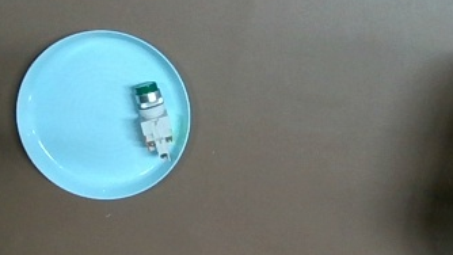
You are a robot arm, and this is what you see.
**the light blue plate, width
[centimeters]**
18.5 centimeters

